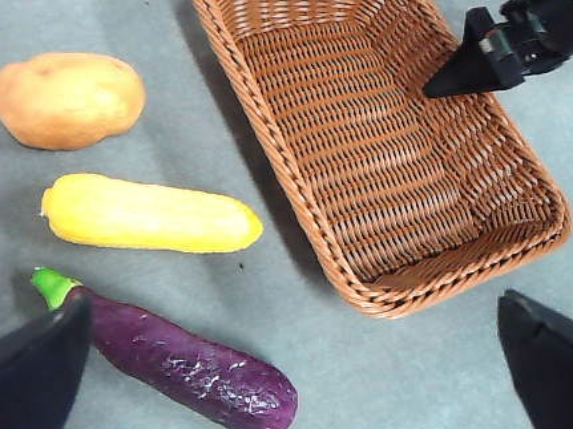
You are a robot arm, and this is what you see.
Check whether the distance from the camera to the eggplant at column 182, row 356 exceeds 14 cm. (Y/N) Y
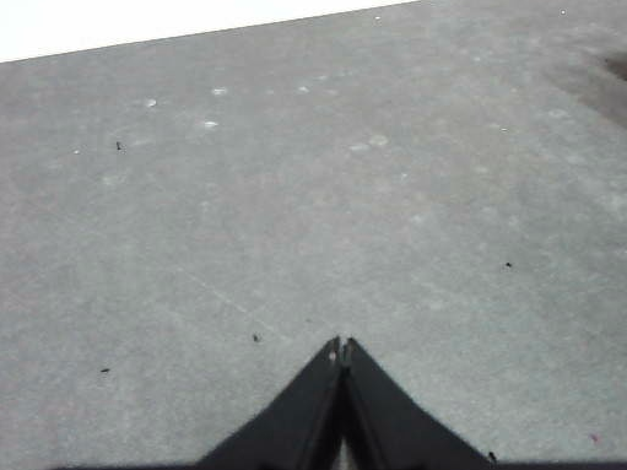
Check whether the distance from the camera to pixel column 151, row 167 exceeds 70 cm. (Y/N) N
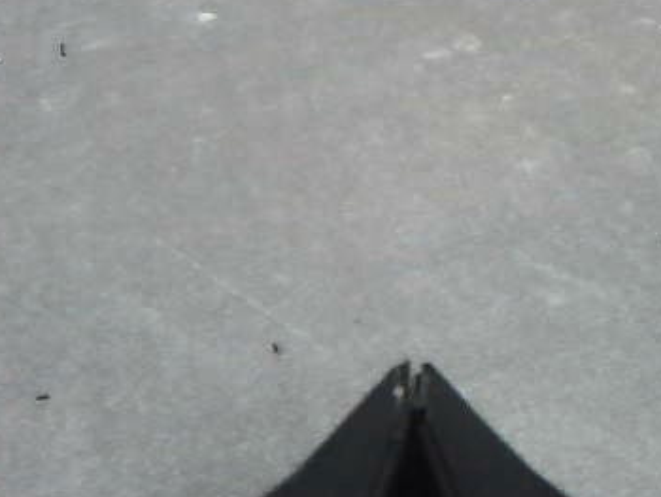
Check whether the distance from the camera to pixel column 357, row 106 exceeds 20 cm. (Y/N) Y
